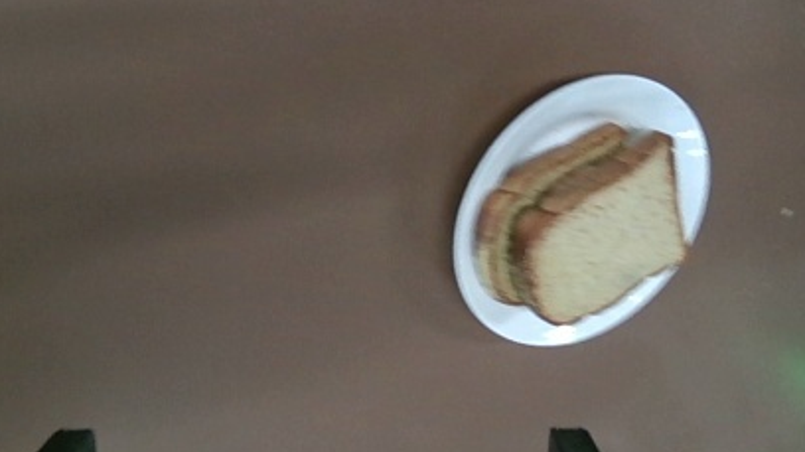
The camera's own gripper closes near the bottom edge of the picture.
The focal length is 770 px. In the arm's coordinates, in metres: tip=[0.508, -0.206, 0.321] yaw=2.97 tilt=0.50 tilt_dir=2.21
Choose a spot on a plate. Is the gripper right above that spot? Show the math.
Plate: at (614, 97)
Where the gripper would land: (147, 50)
Gap right in the image ≈ 0.320 m
Gap up in the image ≈ -0.069 m
Image right, in the arm's axes = (cos(yaw), sin(yaw)) = (cos(2.97), sin(2.97)) = (-0.985, 0.171)
Image up, in the arm's axes = (-sin(yaw), cos(yaw)) = (-0.171, -0.985)
Move = gap right × image right + gap up × image up = 0.320 × (-0.985, 0.171) + (-0.069) × (-0.171, -0.985) = (-0.303, 0.123) m
Target = tip + move = (0.508, -0.206) + (-0.303, 0.123) = (0.205, -0.083) m
Distance to move = √((-0.303)² + 0.123²) = 0.327 m
Lined up (within 0.02 m)? 0.327 ≥ 0.02, so no
